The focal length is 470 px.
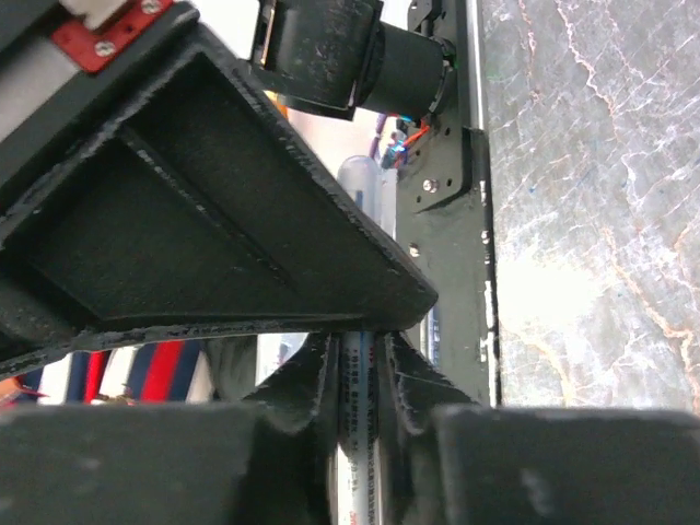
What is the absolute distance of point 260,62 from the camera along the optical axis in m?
0.29

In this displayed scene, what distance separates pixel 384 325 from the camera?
11.9cm

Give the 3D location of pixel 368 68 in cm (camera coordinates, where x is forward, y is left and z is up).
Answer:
(31.7, -1.2, 13.0)

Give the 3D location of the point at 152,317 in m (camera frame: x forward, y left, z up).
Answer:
(0.099, 0.041, -0.011)

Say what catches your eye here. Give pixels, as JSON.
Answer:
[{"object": "pen barrel", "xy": [356, 399]}]

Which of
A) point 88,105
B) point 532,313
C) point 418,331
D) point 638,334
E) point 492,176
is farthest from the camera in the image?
point 418,331

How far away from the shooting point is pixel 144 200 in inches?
3.64

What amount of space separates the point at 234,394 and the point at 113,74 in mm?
898

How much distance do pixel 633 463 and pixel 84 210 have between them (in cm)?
9.2

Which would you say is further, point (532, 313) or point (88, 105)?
point (532, 313)

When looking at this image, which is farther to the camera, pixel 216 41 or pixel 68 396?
pixel 68 396

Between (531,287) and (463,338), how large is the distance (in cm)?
6.9

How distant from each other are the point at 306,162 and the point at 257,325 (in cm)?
3.8

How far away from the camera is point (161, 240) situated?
0.10 m

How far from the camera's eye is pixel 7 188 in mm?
77

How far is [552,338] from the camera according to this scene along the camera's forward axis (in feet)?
0.82

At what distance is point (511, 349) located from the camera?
0.28 meters

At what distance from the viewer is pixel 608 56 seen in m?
0.24
